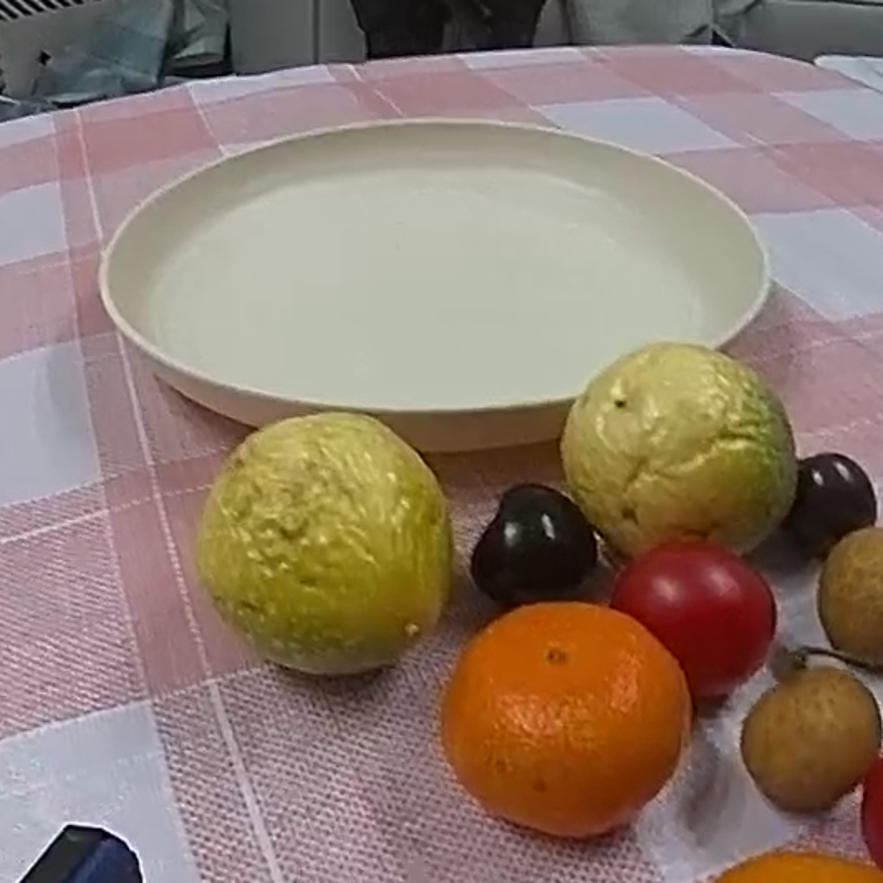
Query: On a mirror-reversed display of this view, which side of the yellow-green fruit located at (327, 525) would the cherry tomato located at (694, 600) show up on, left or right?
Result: left
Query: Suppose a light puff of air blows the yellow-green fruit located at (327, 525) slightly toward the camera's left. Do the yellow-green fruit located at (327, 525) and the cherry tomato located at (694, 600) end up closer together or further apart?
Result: further apart
